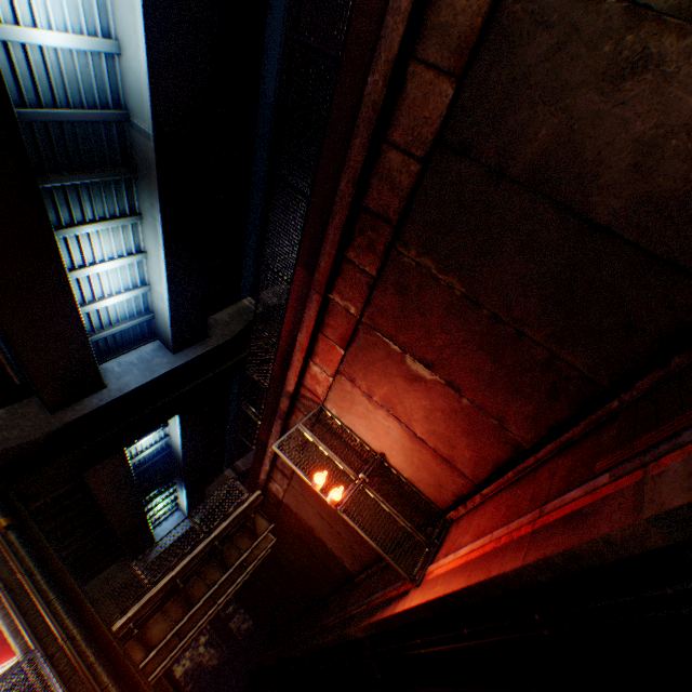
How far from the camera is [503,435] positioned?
24.3 ft

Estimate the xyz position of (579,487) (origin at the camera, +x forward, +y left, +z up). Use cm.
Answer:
(502, -338, -205)

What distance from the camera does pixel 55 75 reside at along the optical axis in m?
9.54

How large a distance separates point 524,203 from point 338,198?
3.44 meters

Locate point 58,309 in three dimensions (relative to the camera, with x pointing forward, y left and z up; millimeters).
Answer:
(11961, 9924, 1252)

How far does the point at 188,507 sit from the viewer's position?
112ft

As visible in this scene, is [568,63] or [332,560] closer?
[568,63]

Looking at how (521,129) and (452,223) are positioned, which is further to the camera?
(452,223)

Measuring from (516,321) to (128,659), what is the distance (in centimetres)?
1562

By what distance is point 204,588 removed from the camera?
15750 millimetres

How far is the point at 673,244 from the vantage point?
450 cm

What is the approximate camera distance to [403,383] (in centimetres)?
847

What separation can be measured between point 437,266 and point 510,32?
10.9 feet

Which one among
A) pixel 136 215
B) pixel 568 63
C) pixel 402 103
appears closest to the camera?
pixel 568 63

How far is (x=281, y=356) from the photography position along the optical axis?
37.7 feet

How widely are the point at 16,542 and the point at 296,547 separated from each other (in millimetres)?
11585

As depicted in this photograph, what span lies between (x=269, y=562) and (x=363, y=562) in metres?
11.7

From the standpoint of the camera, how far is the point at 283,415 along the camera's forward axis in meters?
12.4

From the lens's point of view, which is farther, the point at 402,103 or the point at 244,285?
the point at 244,285

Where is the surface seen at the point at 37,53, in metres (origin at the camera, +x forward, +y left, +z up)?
(9.03, 8.06, 7.63)

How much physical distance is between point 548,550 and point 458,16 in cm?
735

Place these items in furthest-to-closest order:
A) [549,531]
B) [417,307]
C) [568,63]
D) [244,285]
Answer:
[244,285]
[417,307]
[549,531]
[568,63]

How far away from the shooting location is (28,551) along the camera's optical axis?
11.8 meters
